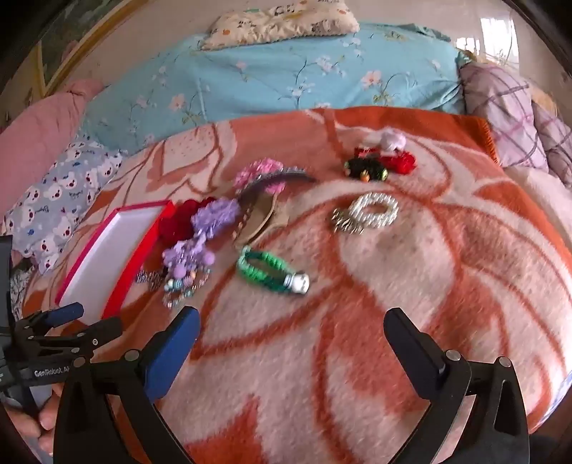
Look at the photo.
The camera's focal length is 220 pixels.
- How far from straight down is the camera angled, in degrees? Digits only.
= 52
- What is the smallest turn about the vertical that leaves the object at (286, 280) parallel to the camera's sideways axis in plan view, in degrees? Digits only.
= 35
